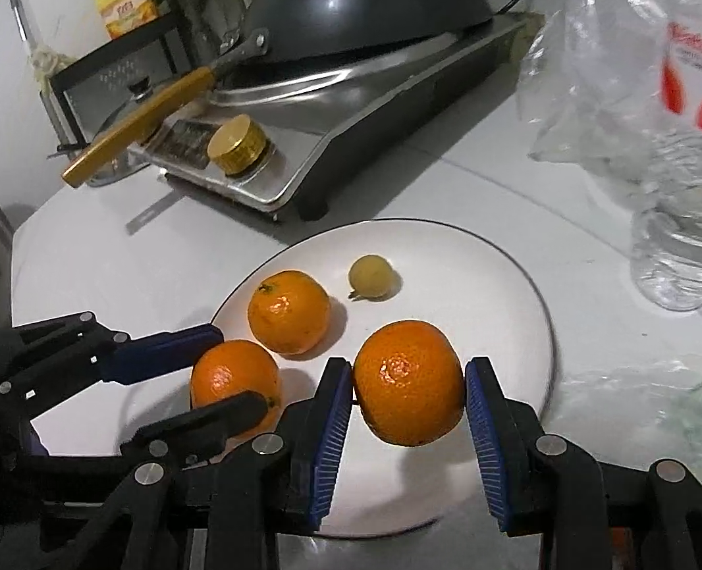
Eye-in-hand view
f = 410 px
Please report the distance between the lens and point (135, 124). Report lengths in centimetres. 32.5
Which is farther out, point (217, 73) or point (652, 367)? point (217, 73)
Say the depth of point (128, 372). Report lengths in centimetres. 15.7
